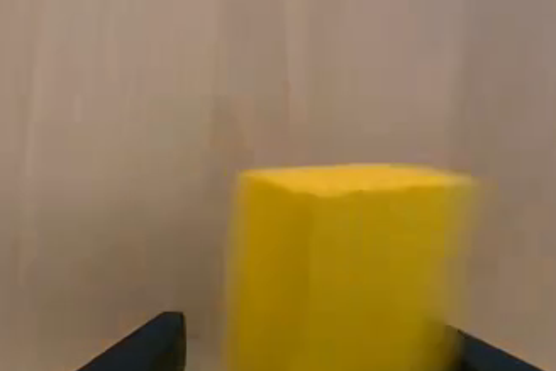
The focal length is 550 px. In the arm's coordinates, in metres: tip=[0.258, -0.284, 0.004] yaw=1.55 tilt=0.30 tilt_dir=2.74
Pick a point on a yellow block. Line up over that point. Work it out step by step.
Yellow block: pixel (336, 354)
Going straight down, the gripper lands at: (282, 336)
Offset right in the image ≈ 0.002 m
Offset up in the image ≈ 0.004 m
Image right, in the arm's axes = (cos(yaw), sin(yaw)) = (cos(1.55), sin(1.55)) = (0.021, 1.000)
Image up, in the arm's axes = (-sin(yaw), cos(yaw)) = (-1.000, 0.021)
Move = offset right × image right + offset up × image up = 0.002 × (0.021, 1.000) + 0.004 × (-1.000, 0.021) = (-0.004, 0.002) m
Target = tip + move = (0.258, -0.284) + (-0.004, 0.002) = (0.254, -0.282) m
Distance to move = √((-0.004)² + 0.002²) = 0.004 m
Already lined up (within 0.02 m)? 0.004 < 0.02, so yes
